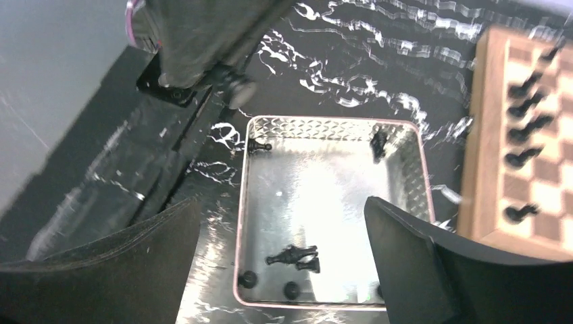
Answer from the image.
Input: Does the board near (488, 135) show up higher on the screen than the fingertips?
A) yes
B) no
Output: A
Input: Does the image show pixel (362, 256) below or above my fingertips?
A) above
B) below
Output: B
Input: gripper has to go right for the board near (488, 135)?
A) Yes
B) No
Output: A
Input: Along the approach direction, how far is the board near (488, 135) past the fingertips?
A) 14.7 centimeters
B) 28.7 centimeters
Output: A
